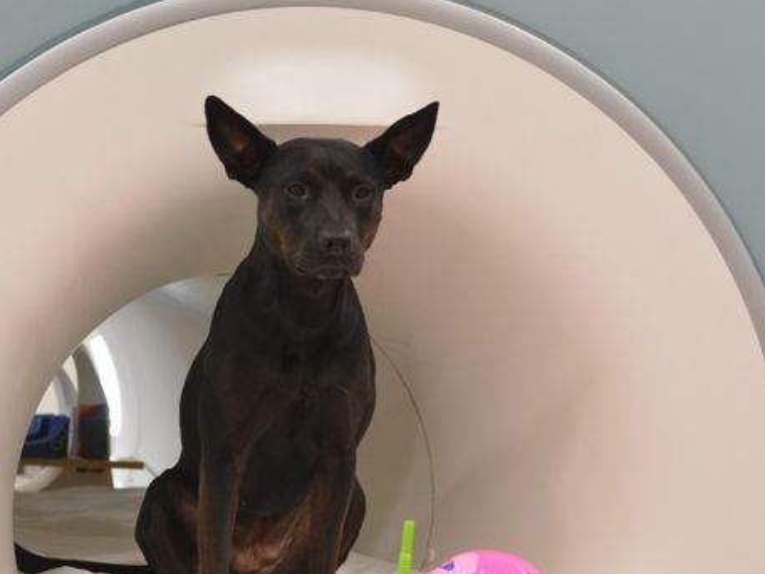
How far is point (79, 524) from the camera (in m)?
2.748
